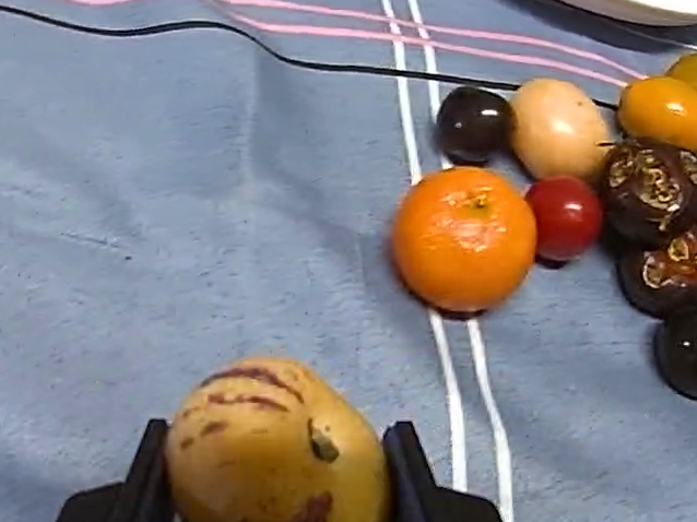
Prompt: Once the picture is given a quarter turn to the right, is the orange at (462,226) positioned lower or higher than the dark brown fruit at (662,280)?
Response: higher

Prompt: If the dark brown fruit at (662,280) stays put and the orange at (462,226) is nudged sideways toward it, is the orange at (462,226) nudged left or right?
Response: right

